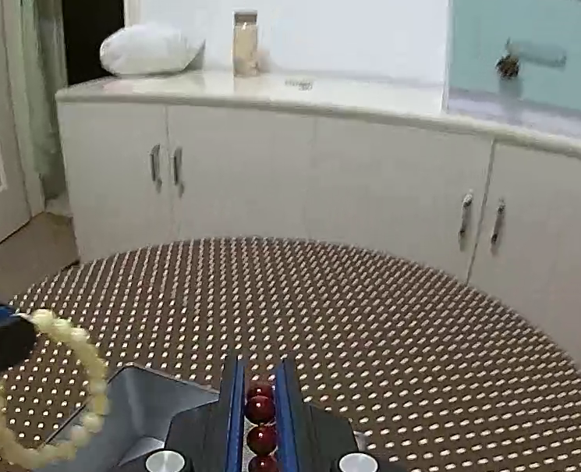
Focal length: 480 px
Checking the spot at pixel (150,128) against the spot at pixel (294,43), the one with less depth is the spot at pixel (150,128).
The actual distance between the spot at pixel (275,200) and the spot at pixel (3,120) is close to 164 centimeters.
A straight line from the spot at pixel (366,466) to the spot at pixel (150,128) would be 118 centimeters long.
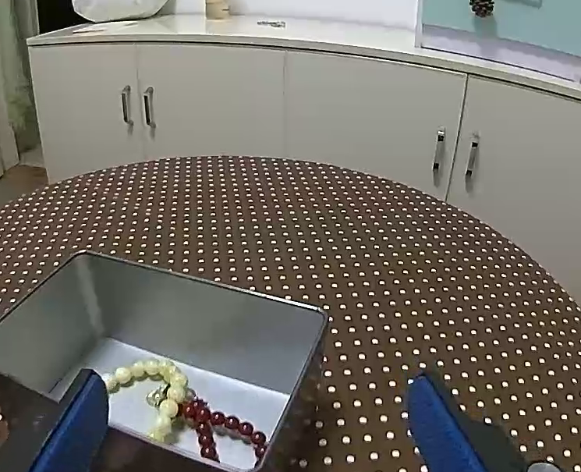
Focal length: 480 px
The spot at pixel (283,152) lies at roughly 107 centimeters from the camera.
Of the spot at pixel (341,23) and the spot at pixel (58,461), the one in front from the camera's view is the spot at pixel (58,461).
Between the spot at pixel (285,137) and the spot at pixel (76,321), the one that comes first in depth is the spot at pixel (76,321).
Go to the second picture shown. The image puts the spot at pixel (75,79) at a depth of 115 centimeters.
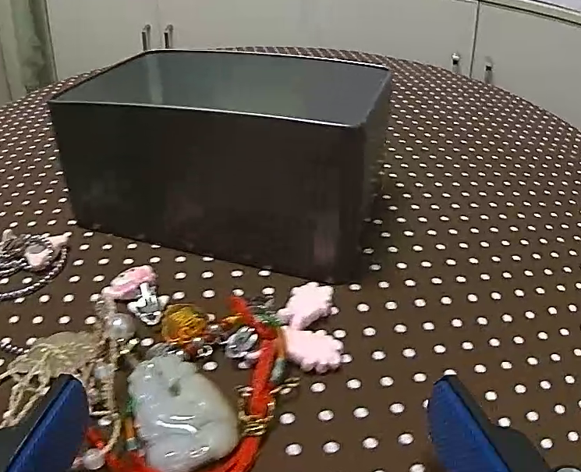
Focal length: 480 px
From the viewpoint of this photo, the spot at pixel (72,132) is 19 centimeters away.
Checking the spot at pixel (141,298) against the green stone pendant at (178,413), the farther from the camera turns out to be the spot at pixel (141,298).
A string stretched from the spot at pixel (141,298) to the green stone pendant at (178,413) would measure 6 centimeters.
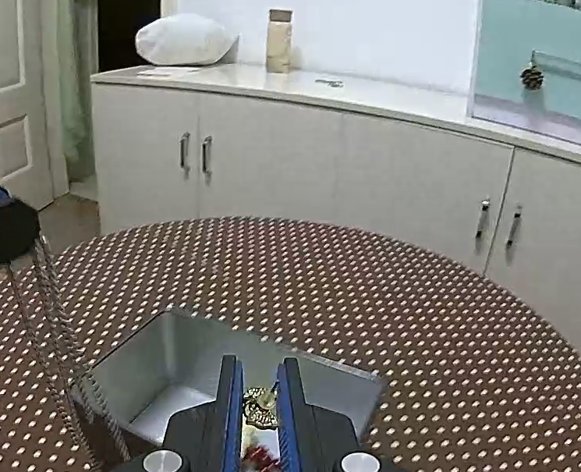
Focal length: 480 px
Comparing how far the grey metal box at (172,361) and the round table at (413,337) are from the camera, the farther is the round table.
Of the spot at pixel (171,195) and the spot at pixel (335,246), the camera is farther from the spot at pixel (171,195).
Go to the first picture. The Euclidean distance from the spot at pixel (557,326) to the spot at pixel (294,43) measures 108 centimeters.
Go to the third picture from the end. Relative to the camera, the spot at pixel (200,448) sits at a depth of 21 centimeters.
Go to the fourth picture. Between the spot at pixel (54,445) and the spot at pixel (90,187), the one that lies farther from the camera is the spot at pixel (90,187).
